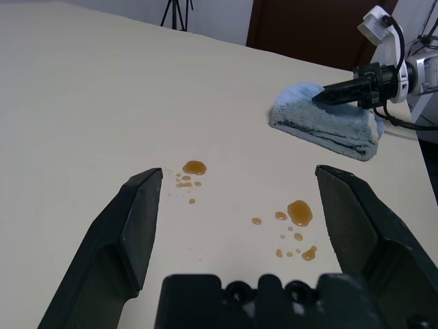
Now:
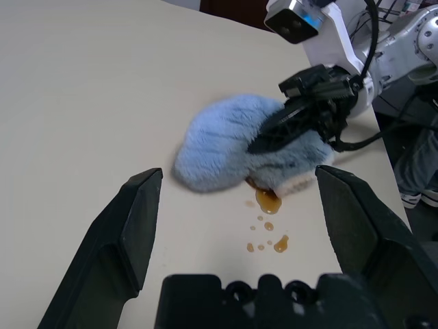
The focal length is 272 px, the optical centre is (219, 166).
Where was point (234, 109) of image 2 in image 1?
moved
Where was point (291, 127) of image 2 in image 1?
moved
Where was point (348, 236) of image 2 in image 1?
on the gripper
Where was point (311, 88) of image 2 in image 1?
moved
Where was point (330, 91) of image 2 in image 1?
moved
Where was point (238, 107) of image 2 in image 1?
moved
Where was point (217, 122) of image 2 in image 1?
moved
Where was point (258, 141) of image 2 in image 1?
moved
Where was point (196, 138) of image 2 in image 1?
moved
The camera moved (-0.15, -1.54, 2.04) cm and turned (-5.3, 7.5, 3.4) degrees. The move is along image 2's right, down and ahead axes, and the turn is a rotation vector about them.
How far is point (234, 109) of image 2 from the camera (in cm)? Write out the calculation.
In image 1: it moved, so can't triangulate
Depth ≈ 24.9 cm
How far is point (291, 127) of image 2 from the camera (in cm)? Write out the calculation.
In image 1: it moved, so can't triangulate
Depth ≈ 25.3 cm
